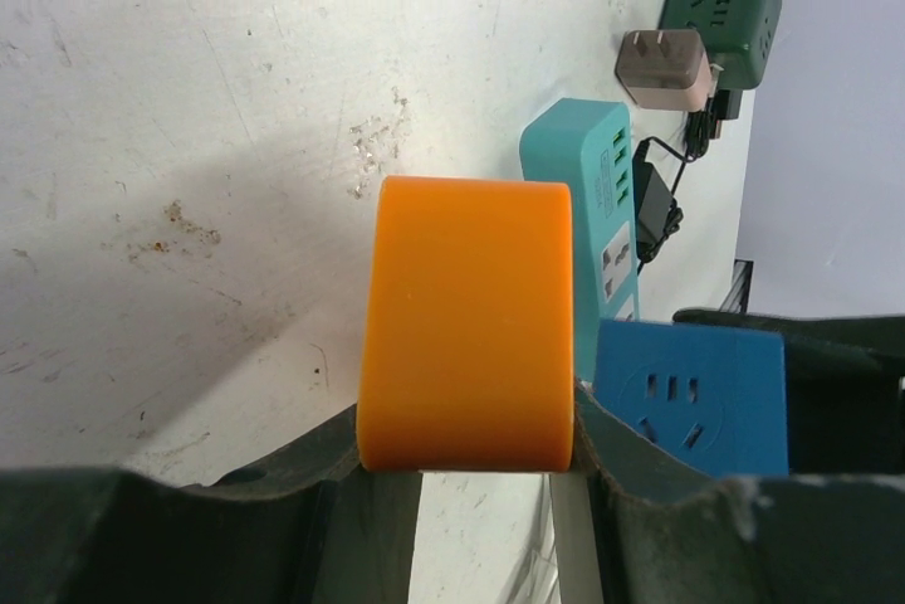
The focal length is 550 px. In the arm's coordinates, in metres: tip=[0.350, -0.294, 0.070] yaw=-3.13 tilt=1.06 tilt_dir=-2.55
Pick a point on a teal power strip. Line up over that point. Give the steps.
Teal power strip: at (576, 139)
Where the gripper would land: (340, 320)
Error right in the picture ≈ 0.108 m
Error up in the picture ≈ 0.052 m
Picture right, in the arm's axes = (cos(yaw), sin(yaw)) = (cos(-3.13), sin(-3.13)) = (-1.000, -0.012)
Picture up, in the arm's axes = (-sin(yaw), cos(yaw)) = (0.012, -1.000)
Move = error right × picture right + error up × picture up = 0.108 × (-1.000, -0.012) + 0.052 × (0.012, -1.000) = (-0.107, -0.053) m
Goal = tip + move = (0.350, -0.294) + (-0.107, -0.053) = (0.243, -0.347) m
Length of the move = √((-0.107)² + (-0.053)²) = 0.119 m
Lined up before the move (within 0.02 m)? 0.119 ≥ 0.02, so no
